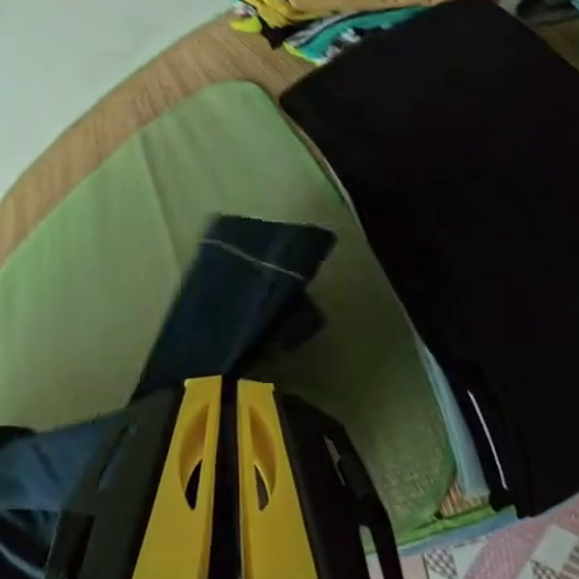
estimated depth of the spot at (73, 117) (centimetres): 83.3
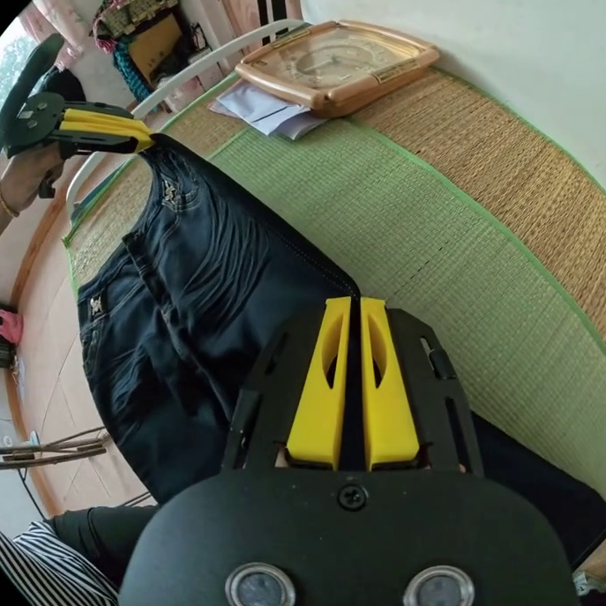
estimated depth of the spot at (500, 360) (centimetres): 30.7
